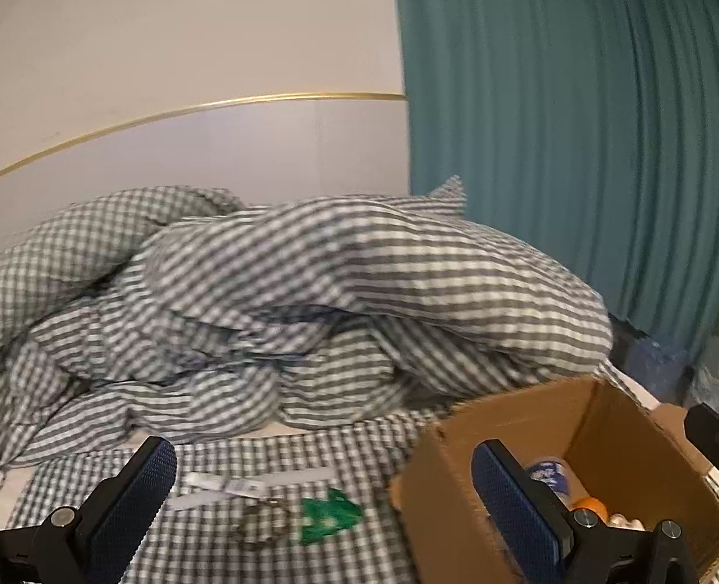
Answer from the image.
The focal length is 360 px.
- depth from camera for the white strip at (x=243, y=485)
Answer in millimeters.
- roughly 394 mm
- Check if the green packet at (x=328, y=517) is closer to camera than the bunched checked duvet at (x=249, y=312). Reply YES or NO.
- YES
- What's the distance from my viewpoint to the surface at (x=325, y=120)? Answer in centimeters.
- roughly 119.3 cm
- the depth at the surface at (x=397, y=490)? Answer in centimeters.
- roughly 33.8 cm
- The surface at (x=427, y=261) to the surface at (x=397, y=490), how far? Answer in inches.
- roughly 9.7 in
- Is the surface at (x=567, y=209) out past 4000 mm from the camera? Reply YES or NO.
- NO
